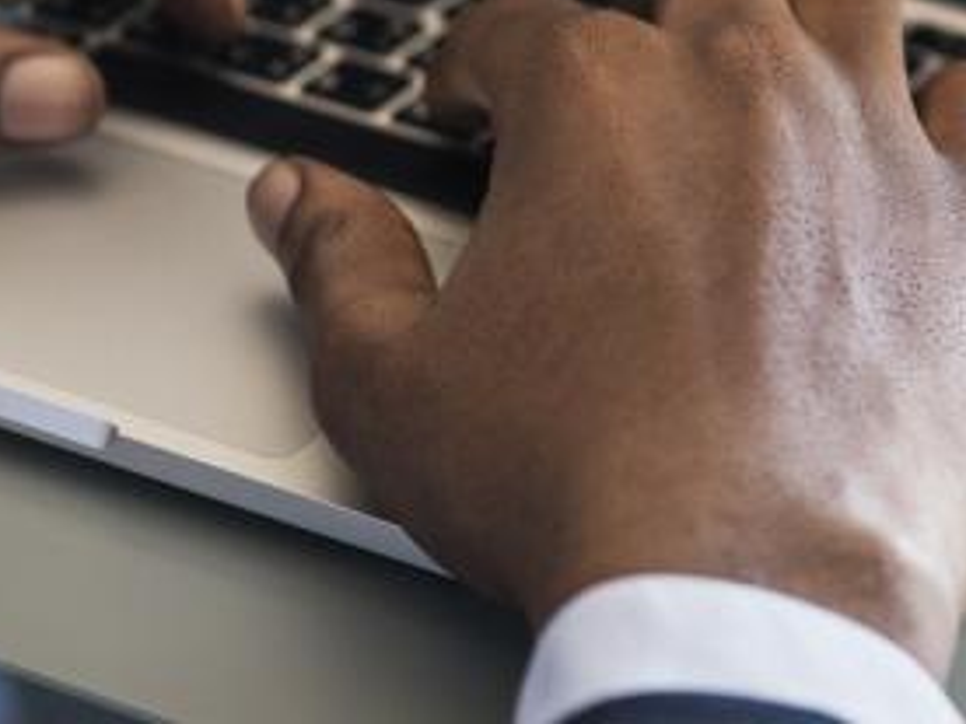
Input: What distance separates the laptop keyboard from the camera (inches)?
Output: 42.7 in
